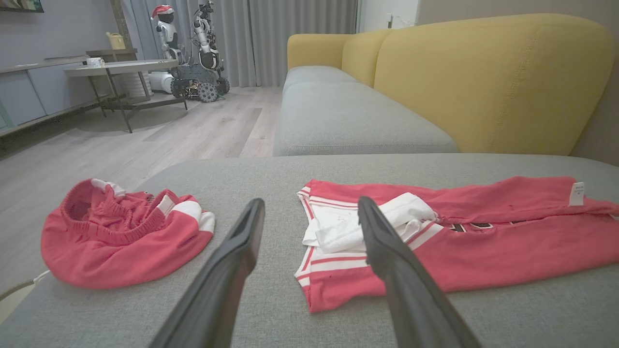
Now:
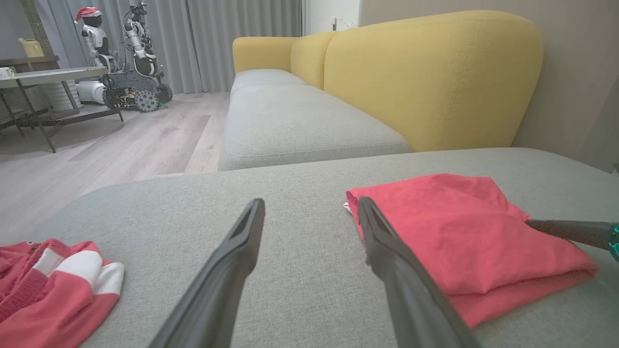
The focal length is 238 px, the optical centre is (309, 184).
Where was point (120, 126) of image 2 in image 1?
[184, 114]
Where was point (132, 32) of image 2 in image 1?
[200, 28]
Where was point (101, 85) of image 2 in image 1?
[170, 76]
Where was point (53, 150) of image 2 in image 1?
[130, 130]
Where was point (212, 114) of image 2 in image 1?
[263, 107]
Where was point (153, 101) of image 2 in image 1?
[212, 93]
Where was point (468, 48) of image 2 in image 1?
[527, 52]
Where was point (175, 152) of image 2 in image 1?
[231, 140]
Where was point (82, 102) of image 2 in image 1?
[152, 91]
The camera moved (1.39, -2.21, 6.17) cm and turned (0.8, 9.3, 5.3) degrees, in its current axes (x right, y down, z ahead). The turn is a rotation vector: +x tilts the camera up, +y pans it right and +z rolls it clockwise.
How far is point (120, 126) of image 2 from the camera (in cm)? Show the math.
Same point in image 1: (184, 114)
Lens distortion: small
With the camera's turn undone = (184, 114) rotated by (-0.8, -9.3, -5.3) degrees = (124, 125)
Parallax in x = 124 - 120 = 4 px, too small to triangulate
Estimated depth ≈ 189.8 cm
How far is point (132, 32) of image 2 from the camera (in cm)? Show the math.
Same point in image 1: (200, 28)
Lens distortion: too large to triangulate
Estimated depth ≈ 210.3 cm
